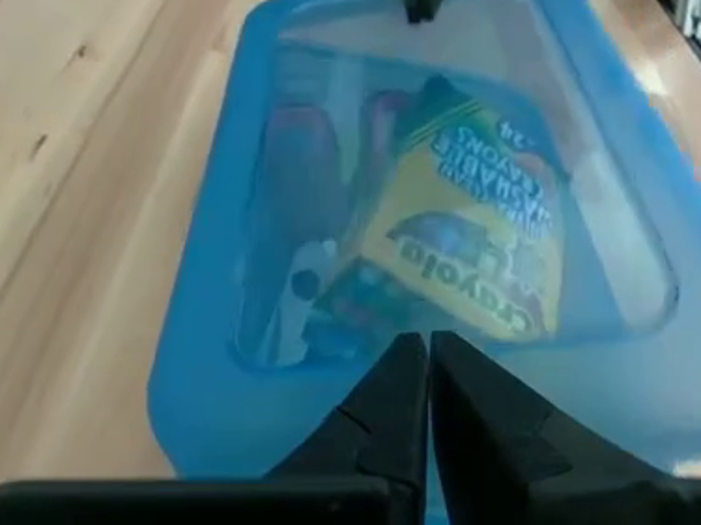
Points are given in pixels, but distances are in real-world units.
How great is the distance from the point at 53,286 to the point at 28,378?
0.037 metres

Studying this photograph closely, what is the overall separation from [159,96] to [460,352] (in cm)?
25.4

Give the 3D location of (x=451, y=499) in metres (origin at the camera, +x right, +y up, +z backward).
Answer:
(0.015, -0.035, -0.089)

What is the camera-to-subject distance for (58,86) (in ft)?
0.954

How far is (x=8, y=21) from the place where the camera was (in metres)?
0.319

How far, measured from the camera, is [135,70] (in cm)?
31.3

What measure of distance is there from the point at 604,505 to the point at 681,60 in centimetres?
53.6

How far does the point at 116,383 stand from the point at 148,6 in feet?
0.833

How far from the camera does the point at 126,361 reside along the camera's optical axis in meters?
0.202

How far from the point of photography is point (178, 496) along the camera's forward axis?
0.036 meters

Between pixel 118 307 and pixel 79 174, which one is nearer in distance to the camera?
pixel 118 307

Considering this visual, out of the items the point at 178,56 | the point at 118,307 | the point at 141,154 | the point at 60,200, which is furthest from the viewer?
the point at 178,56

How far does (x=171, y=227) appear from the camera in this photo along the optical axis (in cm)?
24.5

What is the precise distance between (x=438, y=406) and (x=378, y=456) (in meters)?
0.029

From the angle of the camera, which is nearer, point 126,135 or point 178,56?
point 126,135

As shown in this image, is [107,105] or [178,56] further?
[178,56]

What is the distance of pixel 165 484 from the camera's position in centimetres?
3.7

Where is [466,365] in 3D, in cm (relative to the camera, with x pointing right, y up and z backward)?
(1.7, -1.5, -8.9)

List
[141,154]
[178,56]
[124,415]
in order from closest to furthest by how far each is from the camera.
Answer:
[124,415] < [141,154] < [178,56]

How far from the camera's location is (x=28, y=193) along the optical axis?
0.242 meters

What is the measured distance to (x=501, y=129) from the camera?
224 mm

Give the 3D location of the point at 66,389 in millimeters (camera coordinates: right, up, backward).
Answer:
(-88, -40, -192)

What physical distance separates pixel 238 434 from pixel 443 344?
0.072 meters
